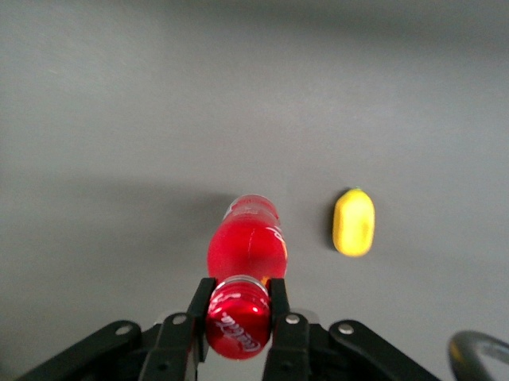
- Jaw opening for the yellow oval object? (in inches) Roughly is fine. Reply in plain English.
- Around 2 inches across.
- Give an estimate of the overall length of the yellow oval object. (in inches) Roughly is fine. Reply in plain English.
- 3 inches.
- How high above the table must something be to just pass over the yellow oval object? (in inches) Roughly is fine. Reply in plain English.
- Its top is 2 inches up.
